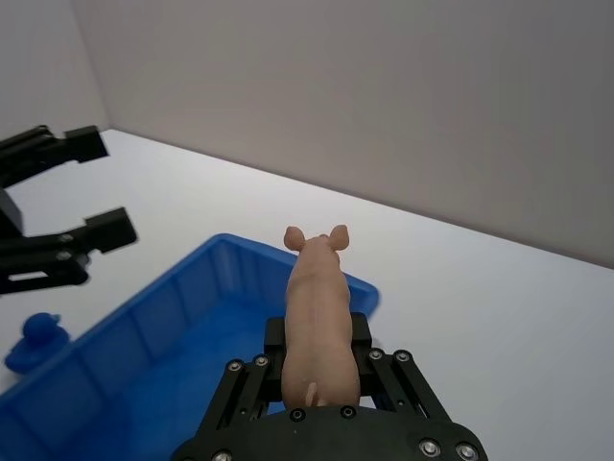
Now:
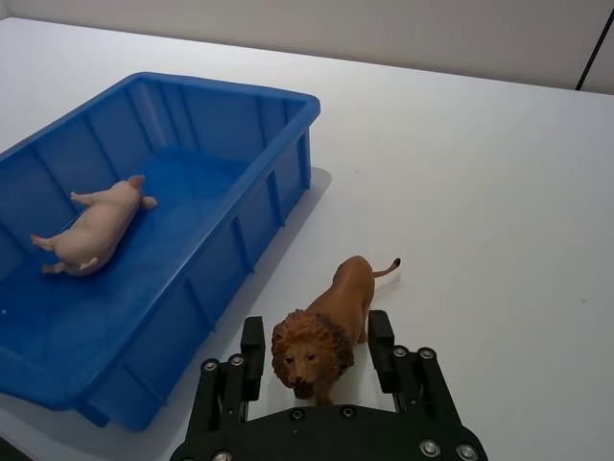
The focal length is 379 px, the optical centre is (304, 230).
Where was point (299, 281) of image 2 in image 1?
out of view
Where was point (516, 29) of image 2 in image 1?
[562, 207]
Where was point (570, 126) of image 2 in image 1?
out of view
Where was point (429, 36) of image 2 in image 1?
[478, 199]
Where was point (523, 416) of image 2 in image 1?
out of view
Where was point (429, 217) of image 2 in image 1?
[477, 408]
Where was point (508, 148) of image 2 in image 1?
[556, 331]
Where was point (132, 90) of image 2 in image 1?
[214, 250]
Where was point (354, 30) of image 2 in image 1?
[408, 184]
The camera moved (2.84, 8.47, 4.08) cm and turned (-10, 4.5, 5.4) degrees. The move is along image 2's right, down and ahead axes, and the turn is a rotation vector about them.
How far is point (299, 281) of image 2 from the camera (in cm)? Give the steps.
Match in image 1: out of view, so can't triangulate
Depth by eye ≈ 25.3 cm
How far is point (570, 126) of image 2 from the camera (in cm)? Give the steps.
Match in image 1: out of view, so can't triangulate
Depth by eye ≈ 35.9 cm
